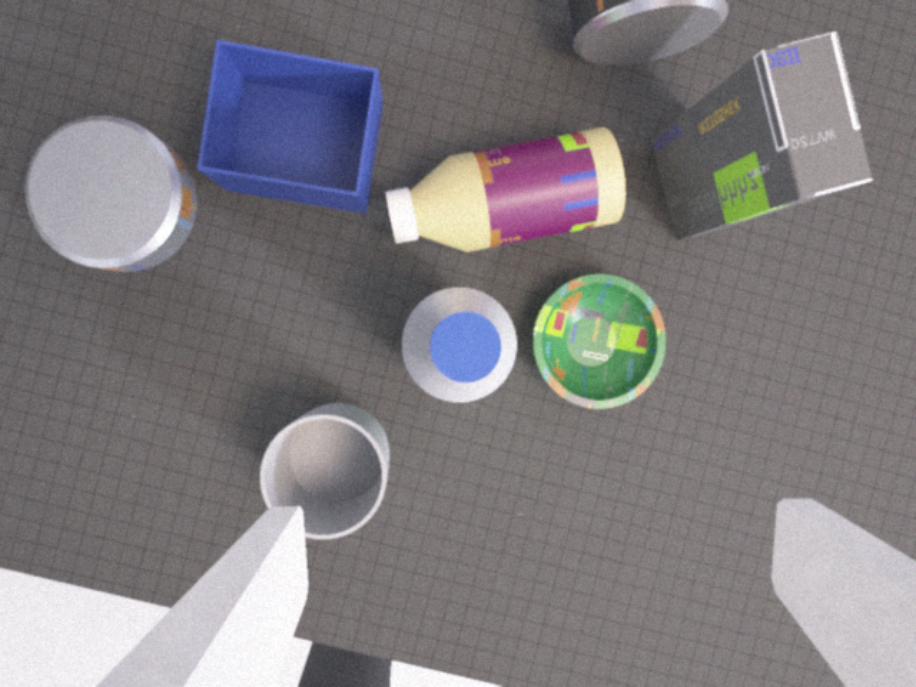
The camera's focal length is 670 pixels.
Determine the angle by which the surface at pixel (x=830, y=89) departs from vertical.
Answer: 90 degrees.
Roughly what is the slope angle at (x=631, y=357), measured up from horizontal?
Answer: 37 degrees.
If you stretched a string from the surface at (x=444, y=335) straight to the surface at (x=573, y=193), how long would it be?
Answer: 138 mm.
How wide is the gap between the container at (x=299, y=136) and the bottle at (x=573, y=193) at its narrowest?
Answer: 12 mm.
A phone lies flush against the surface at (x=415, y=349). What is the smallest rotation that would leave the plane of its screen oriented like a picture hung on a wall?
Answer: 28 degrees.
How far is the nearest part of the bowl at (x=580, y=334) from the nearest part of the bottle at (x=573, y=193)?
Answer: 28 mm.
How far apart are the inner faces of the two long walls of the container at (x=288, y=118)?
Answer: 65 mm.
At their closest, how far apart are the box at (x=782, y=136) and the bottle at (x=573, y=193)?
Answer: 41 mm.
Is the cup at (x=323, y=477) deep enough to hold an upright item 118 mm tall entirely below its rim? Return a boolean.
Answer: False
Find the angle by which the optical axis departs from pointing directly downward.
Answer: 4 degrees.
